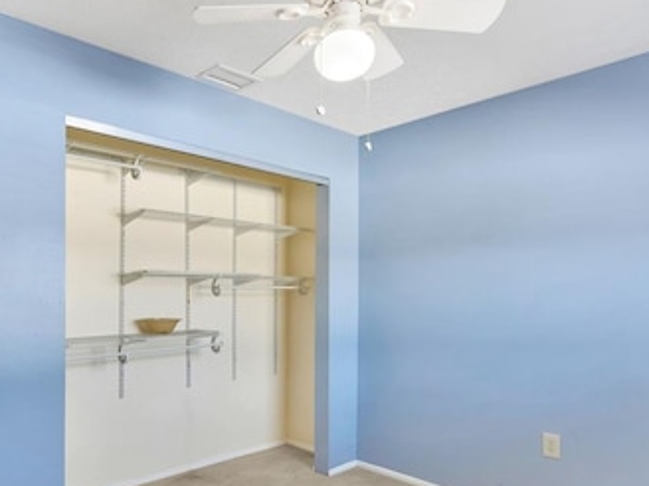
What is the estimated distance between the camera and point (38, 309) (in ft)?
6.73

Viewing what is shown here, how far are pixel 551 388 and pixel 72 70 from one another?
2.90 m

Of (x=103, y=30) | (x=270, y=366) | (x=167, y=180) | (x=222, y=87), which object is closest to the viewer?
(x=103, y=30)

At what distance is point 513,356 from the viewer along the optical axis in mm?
3168

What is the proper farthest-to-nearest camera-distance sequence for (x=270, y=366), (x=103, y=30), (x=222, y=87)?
1. (x=270, y=366)
2. (x=222, y=87)
3. (x=103, y=30)

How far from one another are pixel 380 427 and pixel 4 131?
2950mm

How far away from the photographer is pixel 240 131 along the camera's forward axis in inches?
122

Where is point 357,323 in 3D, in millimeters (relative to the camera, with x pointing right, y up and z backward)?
(207, -597, -3864)

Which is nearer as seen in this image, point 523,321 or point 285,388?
point 523,321

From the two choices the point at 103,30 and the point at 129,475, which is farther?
the point at 129,475

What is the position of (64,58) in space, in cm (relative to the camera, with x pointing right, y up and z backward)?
(-117, 82, -227)

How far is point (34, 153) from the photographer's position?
2.11 metres

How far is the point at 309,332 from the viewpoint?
4.20 metres

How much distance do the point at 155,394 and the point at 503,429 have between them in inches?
84.6

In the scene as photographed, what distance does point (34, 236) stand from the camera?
6.80 ft

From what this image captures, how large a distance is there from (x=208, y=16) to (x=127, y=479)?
9.14 ft

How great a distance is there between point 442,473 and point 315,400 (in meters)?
0.93

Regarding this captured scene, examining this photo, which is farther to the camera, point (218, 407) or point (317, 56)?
point (218, 407)

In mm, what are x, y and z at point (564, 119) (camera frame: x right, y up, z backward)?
(1214, 621, -3108)

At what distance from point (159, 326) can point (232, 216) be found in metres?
1.10

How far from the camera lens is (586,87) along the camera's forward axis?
3.05 metres

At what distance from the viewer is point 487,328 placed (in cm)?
328

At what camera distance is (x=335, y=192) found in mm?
3778
